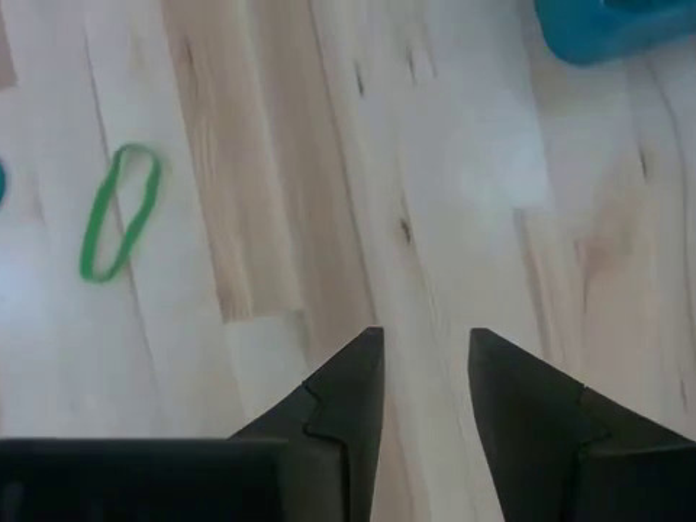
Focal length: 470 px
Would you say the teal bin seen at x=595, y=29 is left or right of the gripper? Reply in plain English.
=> With respect to the fingers, the teal bin seen at x=595, y=29 is located on the right.
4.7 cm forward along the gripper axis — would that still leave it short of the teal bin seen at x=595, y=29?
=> Yes.
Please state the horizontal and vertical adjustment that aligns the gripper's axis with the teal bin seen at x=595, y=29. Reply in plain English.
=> To line the gripper up with the teal bin seen at x=595, y=29 in its own frame, it should move 6.9 cm right and 7.7 cm up.
